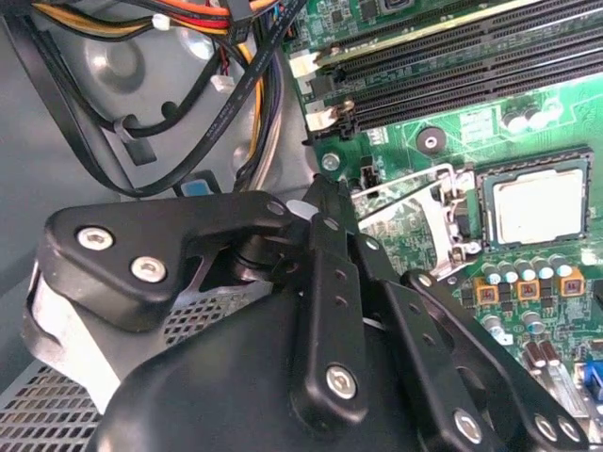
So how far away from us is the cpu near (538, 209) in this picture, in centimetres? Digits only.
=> 15.7
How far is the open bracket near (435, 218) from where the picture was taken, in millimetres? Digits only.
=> 170
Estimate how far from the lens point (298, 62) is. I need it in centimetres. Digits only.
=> 13.4
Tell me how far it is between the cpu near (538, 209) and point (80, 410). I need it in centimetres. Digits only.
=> 18.1
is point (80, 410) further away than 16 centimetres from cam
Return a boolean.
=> false
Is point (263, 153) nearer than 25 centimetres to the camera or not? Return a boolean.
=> true
